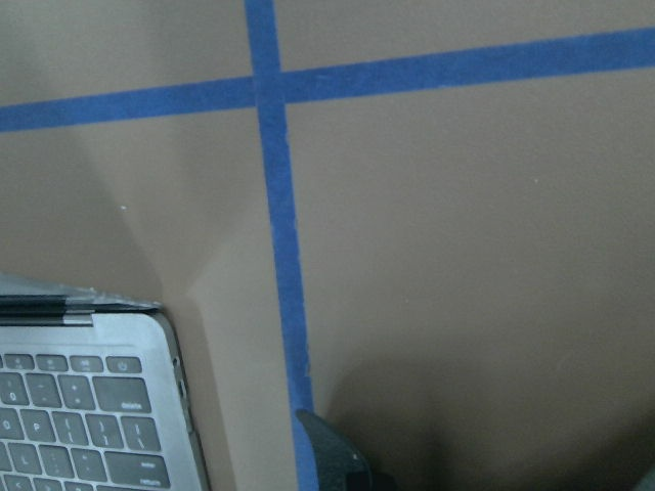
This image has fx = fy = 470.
(1) How far away from the viewer does the spot at [132, 353] sit?
Solution: 192 mm.
(2) Depth to the spot at [501, 132], please.
Solution: 141 mm.
(3) Would the spot at [451, 352] be farther from the viewpoint than the spot at [105, 463]? (yes/no)
Solution: No.
(4) What distance separates the spot at [179, 52] from the camera?
Solution: 162 mm.
(5) Tell me the distance from the viewpoint to the spot at [165, 30].
Solution: 161 mm.
(6) How far does the spot at [71, 71] lie from the point of view of this shot?
Solution: 176 mm.
